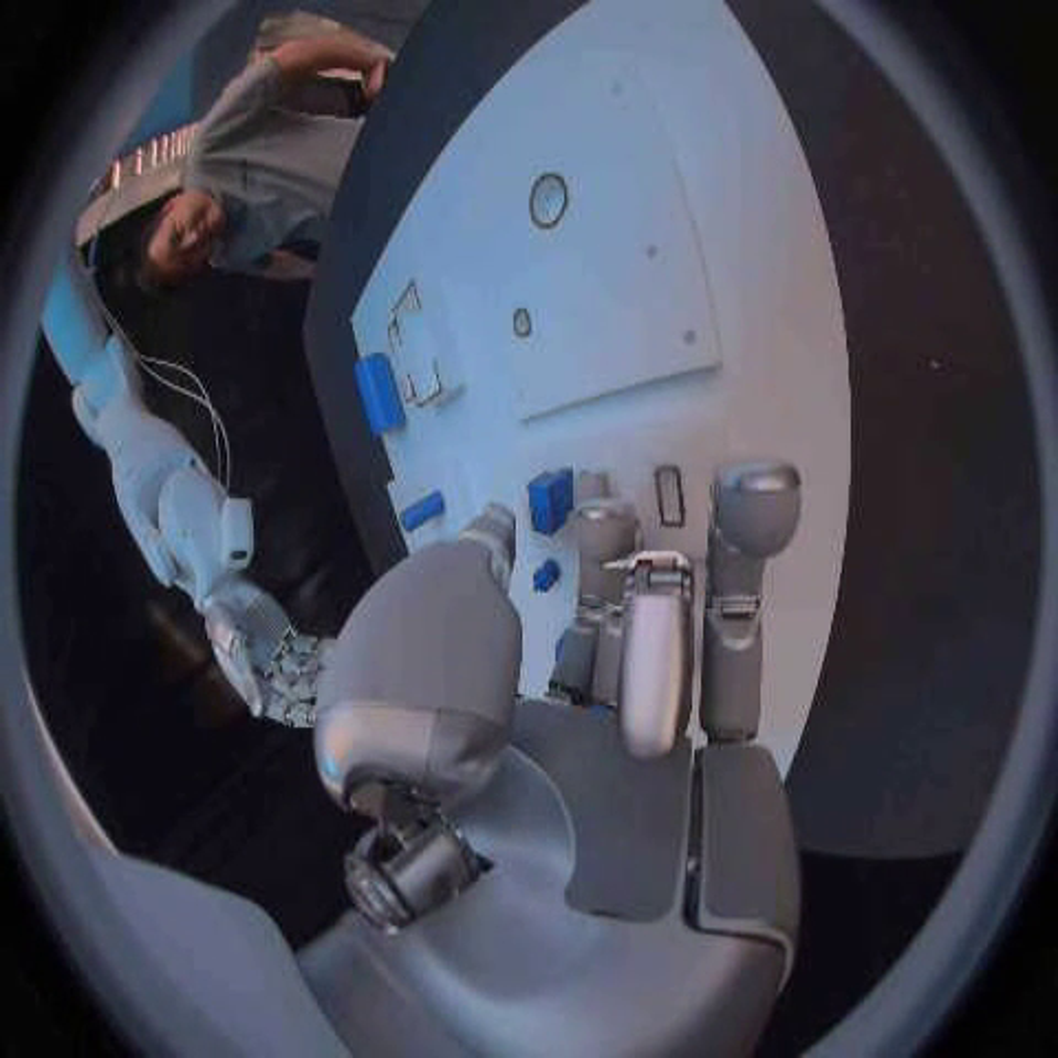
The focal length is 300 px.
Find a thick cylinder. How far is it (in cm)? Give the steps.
Pixel: (378, 395)
Endpoints: (369, 356), (390, 433)
Span in pixels = sqrt((390 - 369)**2 + (433 - 356)**2) = 80 px
Real span ~ 6.0 cm
Depth = focal length * real span / span in pixels = 300 * 6.0 / 80 = 22.5 cm
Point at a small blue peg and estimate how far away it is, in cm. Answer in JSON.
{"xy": [547, 499], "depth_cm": 14.0}
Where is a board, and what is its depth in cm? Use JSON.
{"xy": [640, 245], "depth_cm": 9.6}
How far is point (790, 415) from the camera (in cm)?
8.8
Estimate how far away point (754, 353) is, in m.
0.09
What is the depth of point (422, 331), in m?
0.18
